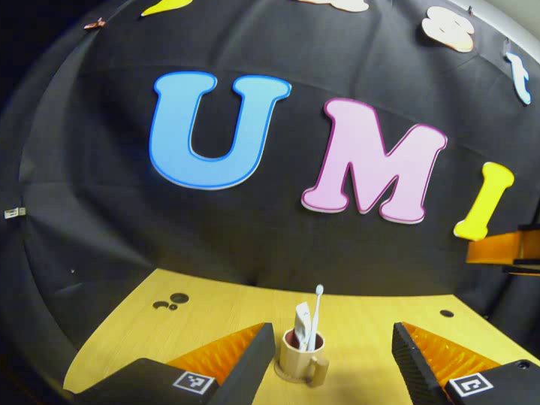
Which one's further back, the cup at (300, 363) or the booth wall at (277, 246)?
the booth wall
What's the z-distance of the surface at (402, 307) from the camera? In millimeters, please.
582 mm
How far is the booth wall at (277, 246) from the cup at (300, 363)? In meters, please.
0.345 m
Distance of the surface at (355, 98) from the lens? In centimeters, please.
49.5 cm
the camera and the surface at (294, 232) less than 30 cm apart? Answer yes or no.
no
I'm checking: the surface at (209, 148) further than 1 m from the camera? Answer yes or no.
no
